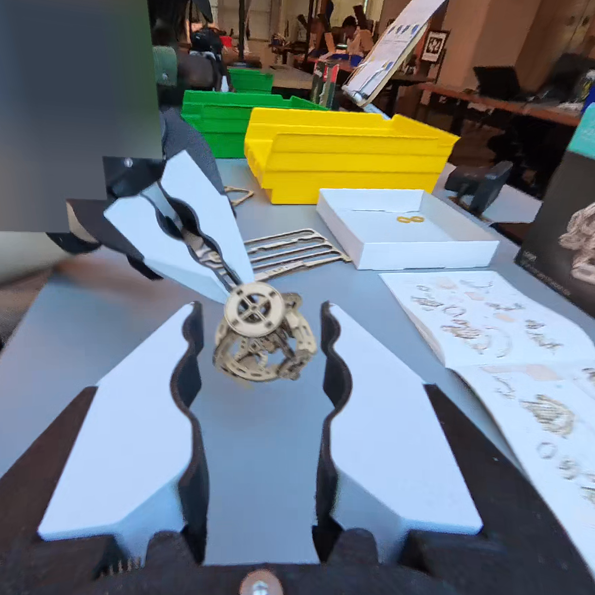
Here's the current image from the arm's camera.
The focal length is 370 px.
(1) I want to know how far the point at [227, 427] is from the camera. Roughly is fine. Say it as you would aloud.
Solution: nine inches
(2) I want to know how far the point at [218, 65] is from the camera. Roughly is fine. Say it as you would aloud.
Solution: forty-two inches
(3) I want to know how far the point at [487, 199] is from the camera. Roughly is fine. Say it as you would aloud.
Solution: twenty-five inches
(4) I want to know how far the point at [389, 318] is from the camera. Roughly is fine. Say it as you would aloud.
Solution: fourteen inches
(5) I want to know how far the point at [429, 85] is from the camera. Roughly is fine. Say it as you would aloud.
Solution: one hundred seventeen inches
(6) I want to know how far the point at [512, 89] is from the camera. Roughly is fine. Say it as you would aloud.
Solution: ninety inches
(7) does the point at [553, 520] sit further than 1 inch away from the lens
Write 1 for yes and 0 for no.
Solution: 1
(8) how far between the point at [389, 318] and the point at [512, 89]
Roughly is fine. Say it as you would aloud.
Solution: ninety-eight inches
